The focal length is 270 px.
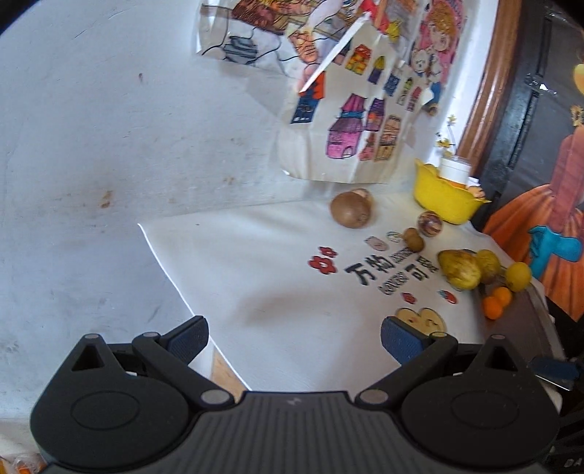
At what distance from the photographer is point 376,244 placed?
36.5 centimetres

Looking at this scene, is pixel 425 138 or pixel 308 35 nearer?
pixel 308 35

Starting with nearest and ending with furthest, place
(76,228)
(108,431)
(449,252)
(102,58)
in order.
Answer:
(108,431) < (102,58) < (76,228) < (449,252)

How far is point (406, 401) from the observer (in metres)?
0.054

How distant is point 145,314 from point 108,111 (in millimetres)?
262

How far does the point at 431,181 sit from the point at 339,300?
1.500ft

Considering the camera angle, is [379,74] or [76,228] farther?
[379,74]

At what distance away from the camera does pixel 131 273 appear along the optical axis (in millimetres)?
279

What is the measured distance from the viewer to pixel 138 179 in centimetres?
22.7

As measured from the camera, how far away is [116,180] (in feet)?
0.692

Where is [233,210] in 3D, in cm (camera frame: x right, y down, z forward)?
(-7.3, -5.0, 31.8)

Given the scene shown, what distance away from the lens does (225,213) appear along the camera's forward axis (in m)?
0.307

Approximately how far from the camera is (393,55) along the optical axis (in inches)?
13.14

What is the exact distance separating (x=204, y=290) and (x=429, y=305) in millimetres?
241

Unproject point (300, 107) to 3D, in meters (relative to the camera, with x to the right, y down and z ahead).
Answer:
(0.008, -0.183, 0.305)

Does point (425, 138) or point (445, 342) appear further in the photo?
point (425, 138)

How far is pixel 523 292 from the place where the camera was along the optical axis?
1.252 feet

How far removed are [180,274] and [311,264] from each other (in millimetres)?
132

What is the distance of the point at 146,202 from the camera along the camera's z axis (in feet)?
0.815

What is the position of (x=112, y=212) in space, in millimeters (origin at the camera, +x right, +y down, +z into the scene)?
(-182, -40, 225)

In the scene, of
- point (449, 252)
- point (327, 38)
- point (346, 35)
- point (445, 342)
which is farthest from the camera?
point (449, 252)

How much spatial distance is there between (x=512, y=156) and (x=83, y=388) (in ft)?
3.513

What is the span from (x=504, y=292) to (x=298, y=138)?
1.220ft
